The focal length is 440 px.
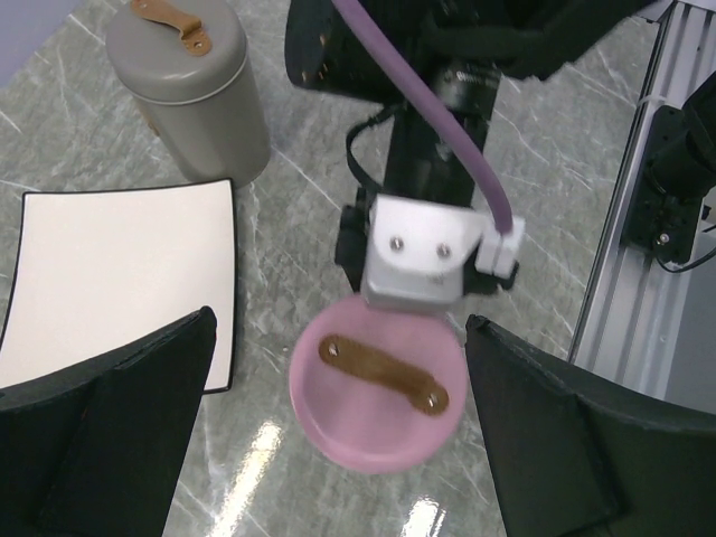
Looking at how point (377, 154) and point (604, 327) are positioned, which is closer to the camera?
point (604, 327)

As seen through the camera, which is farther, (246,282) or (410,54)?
(246,282)

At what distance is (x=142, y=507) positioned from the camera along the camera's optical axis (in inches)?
4.00

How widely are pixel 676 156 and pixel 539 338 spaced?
0.240 metres

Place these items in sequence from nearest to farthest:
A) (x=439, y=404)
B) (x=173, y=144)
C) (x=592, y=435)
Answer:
1. (x=592, y=435)
2. (x=439, y=404)
3. (x=173, y=144)

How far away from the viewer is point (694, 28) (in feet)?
1.897

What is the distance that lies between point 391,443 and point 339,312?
0.266 ft

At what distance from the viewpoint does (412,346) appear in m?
0.263

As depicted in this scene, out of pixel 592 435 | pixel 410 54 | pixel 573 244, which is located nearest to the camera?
pixel 592 435

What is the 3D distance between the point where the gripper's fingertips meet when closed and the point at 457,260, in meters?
0.060

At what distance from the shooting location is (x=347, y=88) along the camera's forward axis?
0.686ft

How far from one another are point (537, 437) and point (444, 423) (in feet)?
0.556

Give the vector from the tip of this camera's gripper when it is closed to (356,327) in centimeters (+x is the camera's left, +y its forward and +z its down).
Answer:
(-0.6, 11.6, 1.6)

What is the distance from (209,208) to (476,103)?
30.5 cm

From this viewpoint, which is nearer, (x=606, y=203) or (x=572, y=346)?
(x=572, y=346)

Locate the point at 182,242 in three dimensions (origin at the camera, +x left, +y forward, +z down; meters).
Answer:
(0.174, 0.438, -0.029)

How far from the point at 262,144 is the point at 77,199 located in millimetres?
198

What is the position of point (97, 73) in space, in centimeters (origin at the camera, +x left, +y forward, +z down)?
(31.3, 52.4, -24.0)

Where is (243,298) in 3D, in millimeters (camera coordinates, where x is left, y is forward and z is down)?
(113, 437, 27)

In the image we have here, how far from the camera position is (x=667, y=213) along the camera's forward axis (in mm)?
468

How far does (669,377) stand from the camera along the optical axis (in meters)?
0.423

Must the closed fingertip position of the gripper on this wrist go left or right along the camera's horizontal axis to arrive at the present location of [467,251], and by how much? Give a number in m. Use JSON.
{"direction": "right", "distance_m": 0.051}

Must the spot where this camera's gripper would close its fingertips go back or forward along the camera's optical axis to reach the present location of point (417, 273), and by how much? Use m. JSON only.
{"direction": "forward", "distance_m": 0.029}

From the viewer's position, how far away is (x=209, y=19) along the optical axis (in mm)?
341

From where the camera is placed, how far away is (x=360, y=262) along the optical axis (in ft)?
0.793

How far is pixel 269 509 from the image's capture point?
0.375 metres

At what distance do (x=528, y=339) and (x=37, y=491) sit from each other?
0.426 meters
